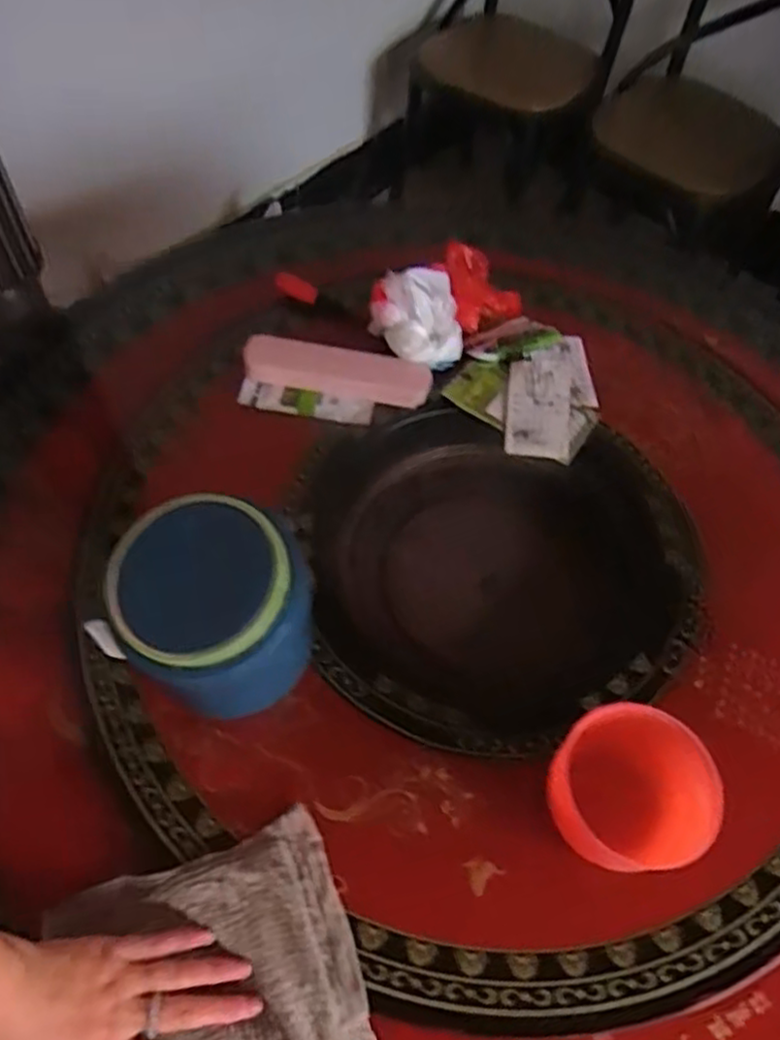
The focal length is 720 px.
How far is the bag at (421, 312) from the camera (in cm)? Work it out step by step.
Edges: (431, 267), (431, 370)
Actual size ≈ 10.9 cm
Size in the image = 370 − 267 = 103 px
Depth = focal length × actual size ÷ size in the image = 720 × 10.9 ÷ 103 = 76.2 cm
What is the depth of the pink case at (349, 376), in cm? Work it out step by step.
Edges: (242, 356), (431, 388)
Actual size ≈ 20.1 cm
Size in the image = √((431 − 242)² + (388 − 356)²) = 192 px
Depth = focal length × actual size ÷ size in the image = 720 × 20.1 ÷ 192 = 75.4 cm
